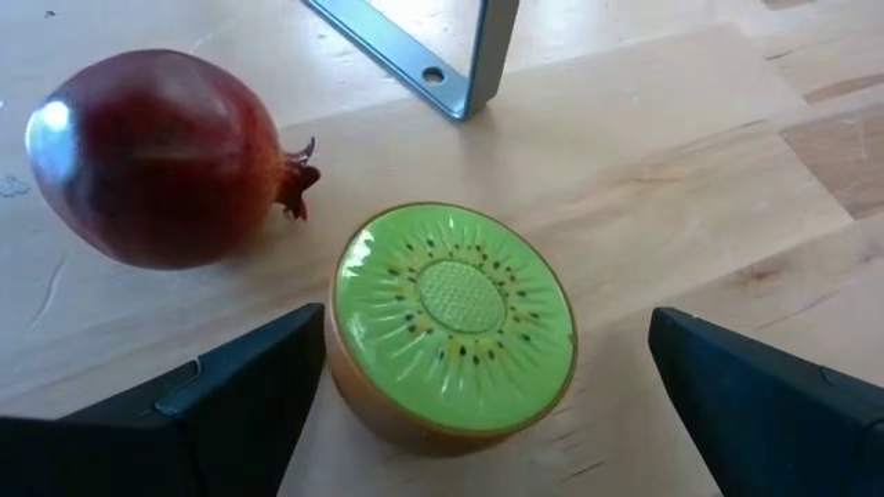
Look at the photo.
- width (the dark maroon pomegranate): 4.6 centimeters
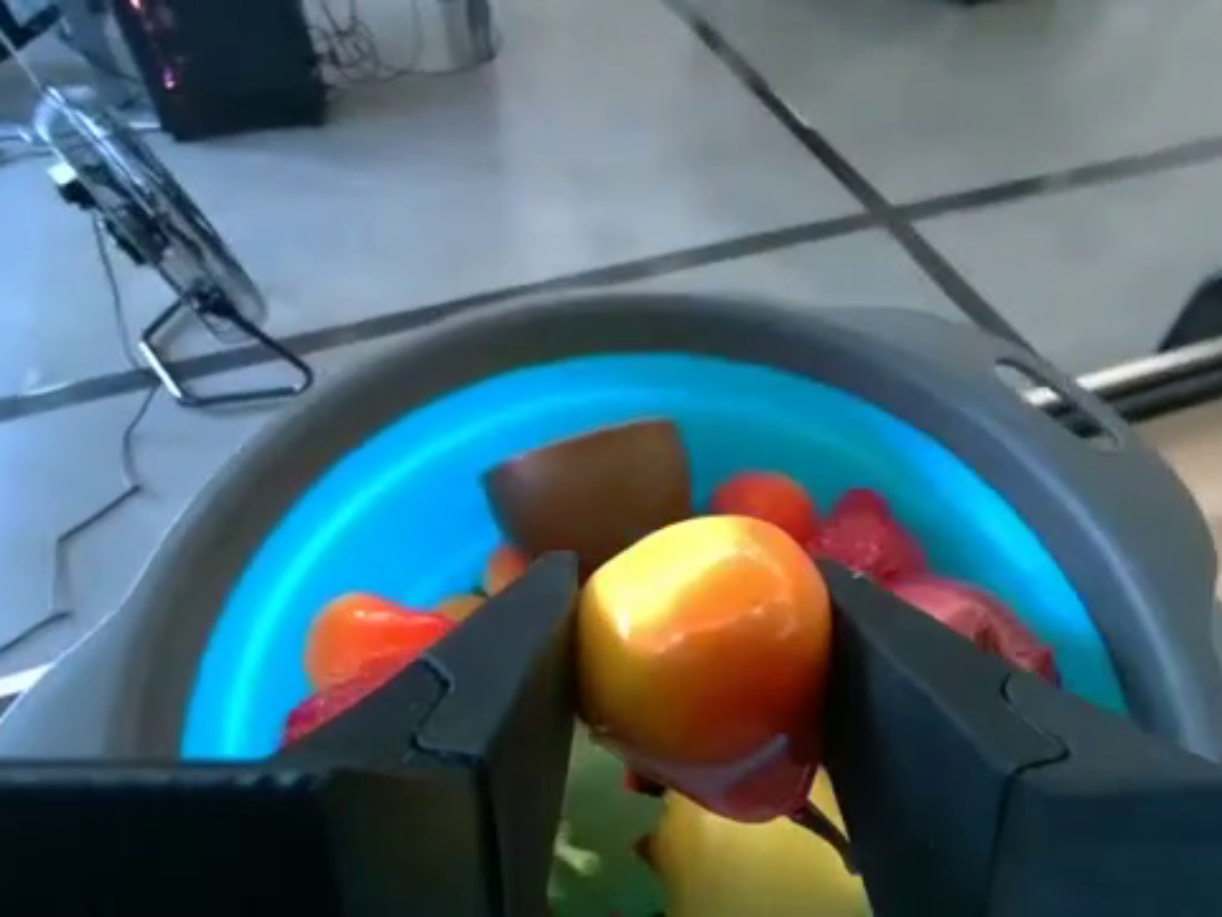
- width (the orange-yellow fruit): 2.7 centimeters
